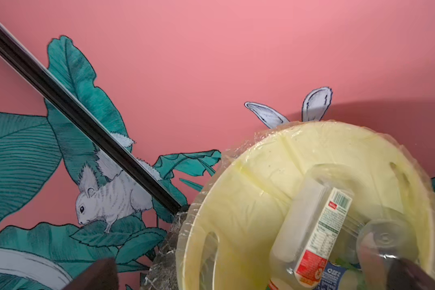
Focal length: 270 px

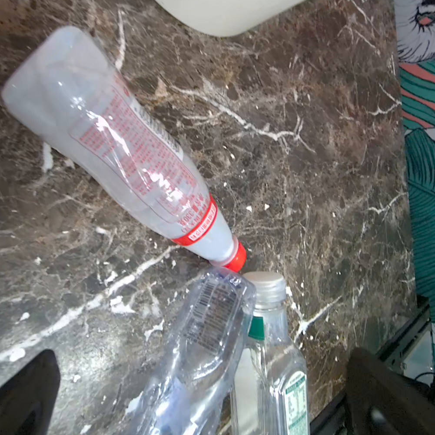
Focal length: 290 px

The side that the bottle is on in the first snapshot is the right.
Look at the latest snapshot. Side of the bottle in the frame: left.
